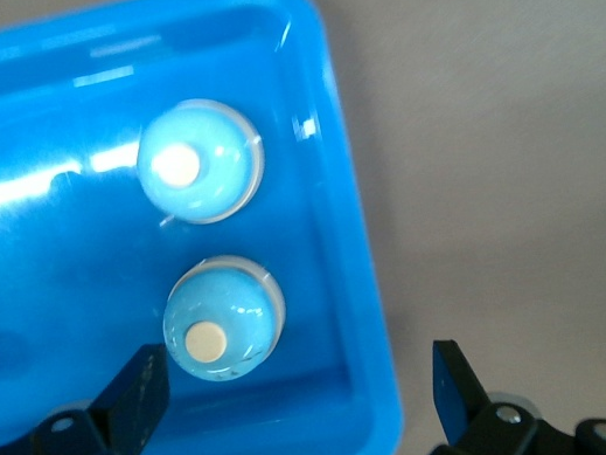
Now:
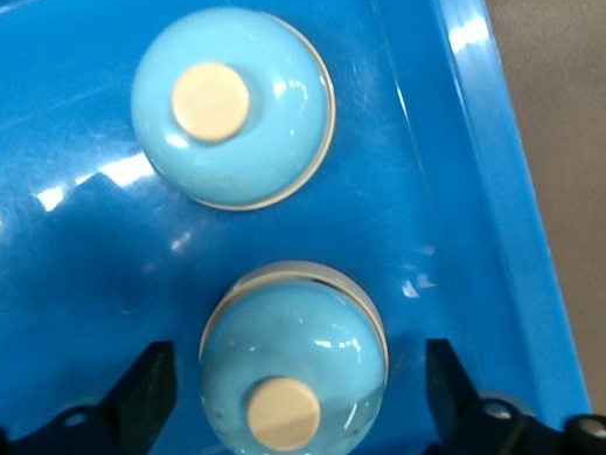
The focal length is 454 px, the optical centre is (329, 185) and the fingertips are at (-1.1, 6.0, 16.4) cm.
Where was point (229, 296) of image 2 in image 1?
[187, 273]
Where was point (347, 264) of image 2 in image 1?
[264, 260]
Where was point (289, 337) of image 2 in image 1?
[215, 300]
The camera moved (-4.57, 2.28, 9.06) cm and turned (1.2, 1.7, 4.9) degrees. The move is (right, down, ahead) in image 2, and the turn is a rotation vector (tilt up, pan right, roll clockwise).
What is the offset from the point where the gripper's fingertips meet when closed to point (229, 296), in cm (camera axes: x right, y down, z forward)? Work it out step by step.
Same point in image 1: (187, 273)
Lens distortion: small
Corrected for the turn = (187, 273) rotated by (-1.2, -1.7, -4.9) degrees = (180, 296)
Disparity in x = 180 - 229 = -49 px
Pixels from centre = 180 - 329 = -149 px
Depth = (focal length * move right - pixels from centre * move ahead) / disparity = (454 * (-4.57) - (-149) * 9.06) / (-49) = (-2074.78 - (-1349.94)) / (-49) = -724.84 / (-49) = 14.8 cm
Right of the camera = (x - centre x) * depth / focal length = (229 - 329) * 14.8 / 454 = -3.3 cm
Down from the camera = (y - centre y) * depth / focal length = (296 - 185) * 14.8 / 454 = 3.6 cm
From the fingertips = (right, down, depth) - fingertips = (-3.3, 3.6, 14.8) - (-1.1, 6.0, 16.4) = (-2.2, -2.4, -1.6) cm
If I closed now, would that point be between the fingertips? no
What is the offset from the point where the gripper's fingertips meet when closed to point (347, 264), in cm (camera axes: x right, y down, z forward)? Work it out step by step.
Same point in image 1: (264, 260)
Lens distortion: small
Corrected for the turn = (264, 260) rotated by (-1.2, -1.7, -4.9) degrees = (257, 276)
Disparity in x = 257 - 347 = -90 px
Pixels from centre = 257 - 329 = -72 px
Depth = (focal length * move right - pixels from centre * move ahead) / disparity = (454 * (-4.57) - (-72) * 9.06) / (-90) = (-2074.78 - (-652.32)) / (-90) = -1422.46 / (-90) = 15.8 cm
Right of the camera = (x - centre x) * depth / focal length = (347 - 329) * 15.8 / 454 = 0.6 cm
Down from the camera = (y - centre y) * depth / focal length = (264 - 185) * 15.8 / 454 = 2.7 cm
From the fingertips = (right, down, depth) - fingertips = (0.6, 2.7, 15.8) - (-1.1, 6.0, 16.4) = (1.7, -3.3, -0.6) cm
If I closed now, would that point be between the fingertips? no
